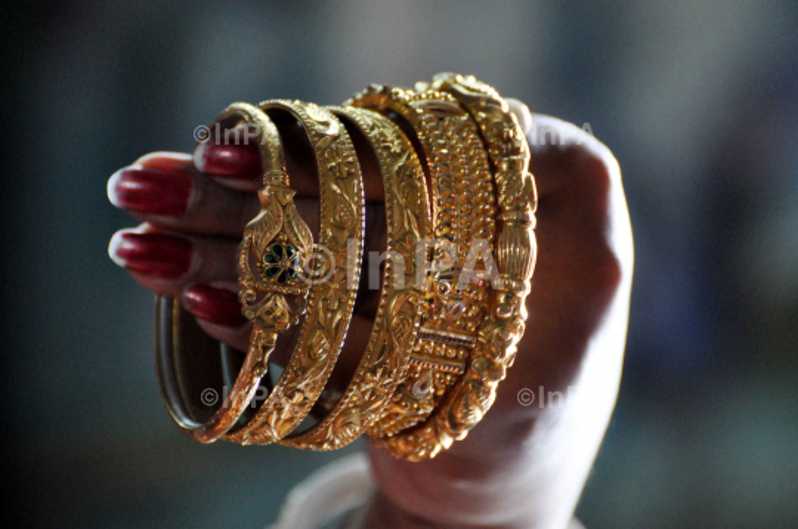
Let me know whether the stack of gold bangles exceeds 3 cm in width. Answer yes or no.
Yes
Give me the range from the camera to the ornate gold bangle at pixel <504, 284>. Tell me briefly.
The depth is 16.8 cm.
For this image, determine the depth of the stack of gold bangles. Tell me briefly.
Roughly 16.4 cm from the viewpoint.
